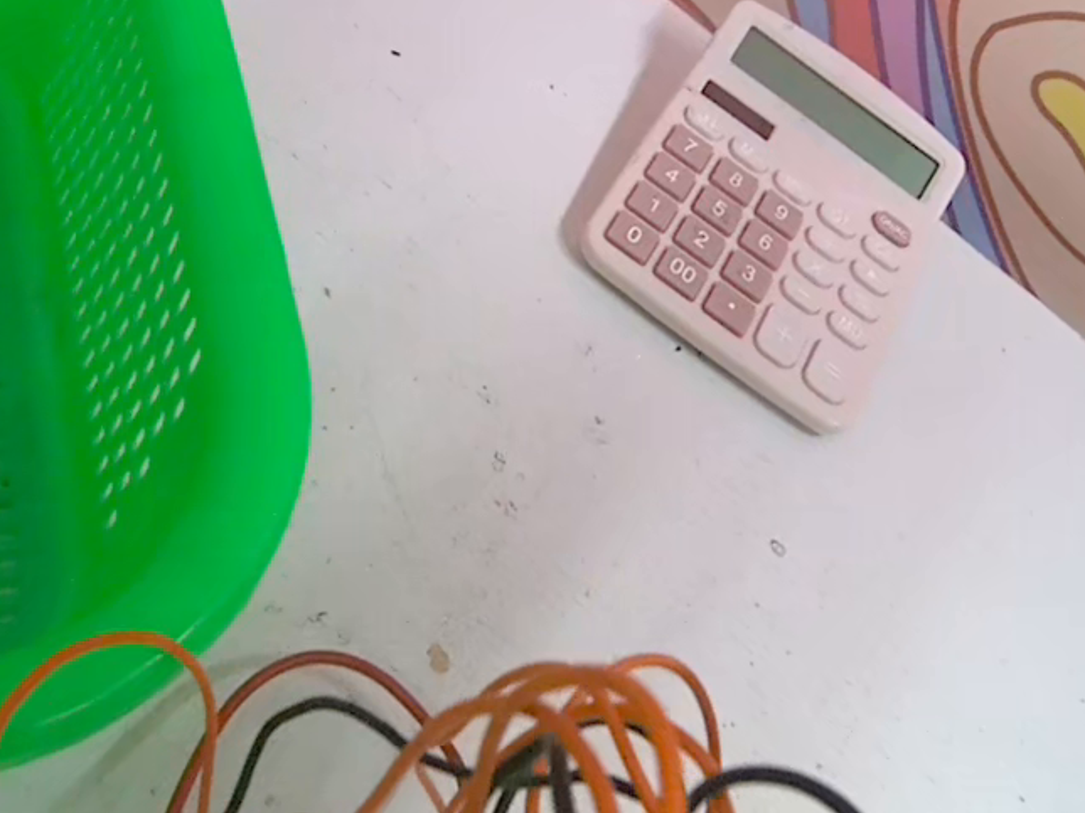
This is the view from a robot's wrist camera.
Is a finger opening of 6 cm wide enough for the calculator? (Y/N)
N.

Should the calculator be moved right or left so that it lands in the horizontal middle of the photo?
Left.

